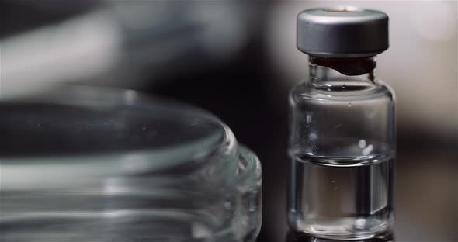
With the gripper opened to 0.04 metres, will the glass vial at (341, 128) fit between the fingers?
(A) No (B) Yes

(B)

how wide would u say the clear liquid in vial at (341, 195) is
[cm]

1.6 centimetres

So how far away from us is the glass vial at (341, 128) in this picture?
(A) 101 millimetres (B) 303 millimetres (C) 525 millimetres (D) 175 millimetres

(D)

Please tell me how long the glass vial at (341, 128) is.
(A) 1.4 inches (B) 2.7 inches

(A)

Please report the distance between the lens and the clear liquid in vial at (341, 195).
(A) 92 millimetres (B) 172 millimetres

(B)

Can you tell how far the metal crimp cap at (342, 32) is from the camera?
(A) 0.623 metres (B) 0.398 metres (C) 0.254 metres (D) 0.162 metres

(D)

